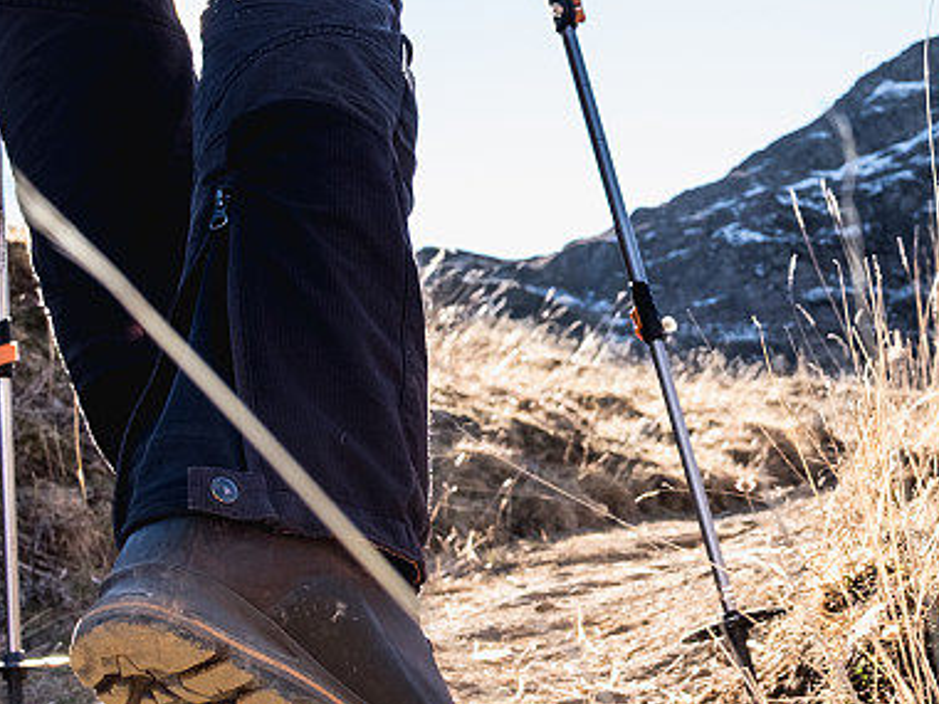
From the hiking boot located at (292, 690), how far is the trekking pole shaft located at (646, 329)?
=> 2 feet.
